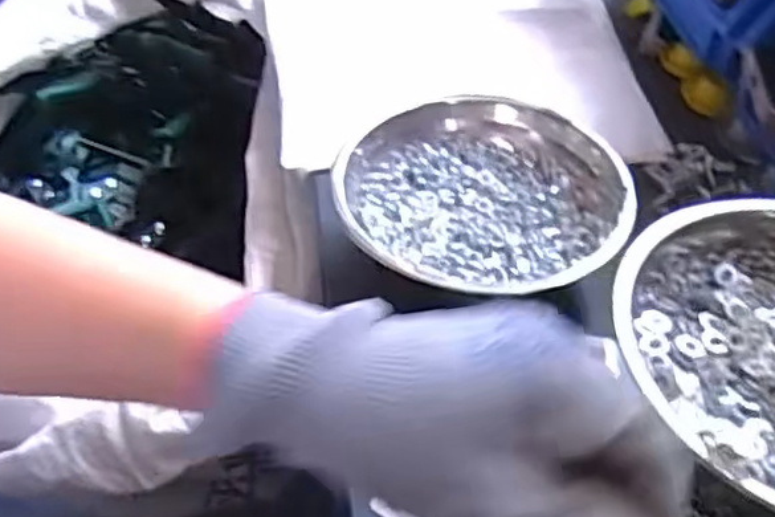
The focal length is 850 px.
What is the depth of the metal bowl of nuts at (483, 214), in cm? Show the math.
Edges: (331, 200), (636, 200)
Physical size ≈ 18.1 cm
Size in the image = 636 − 331 = 305 px
Depth = focal length × physical size ÷ size in the image = 850 × 18.1 ÷ 305 = 50.4 cm
